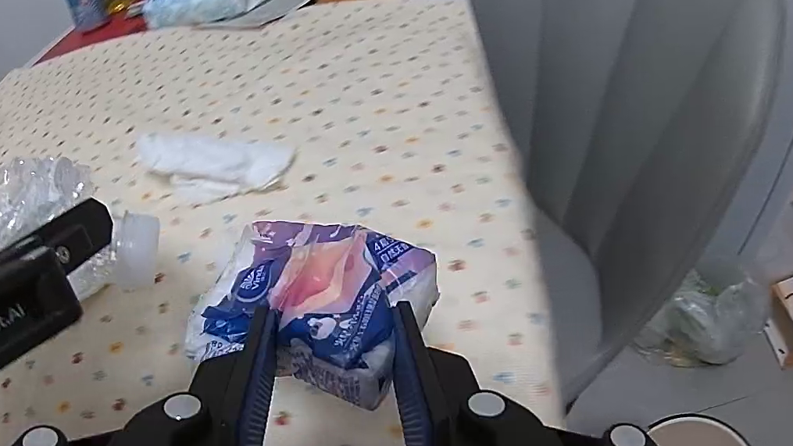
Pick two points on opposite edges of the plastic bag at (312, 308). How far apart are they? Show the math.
Physical size ≈ 4.8 cm
Edges: (294, 375), (337, 224)
Apparent size = √((337 − 294)² + (375 − 224)²) = 157 px
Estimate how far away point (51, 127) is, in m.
0.470
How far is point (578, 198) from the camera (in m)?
0.619
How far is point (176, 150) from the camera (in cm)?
33.7
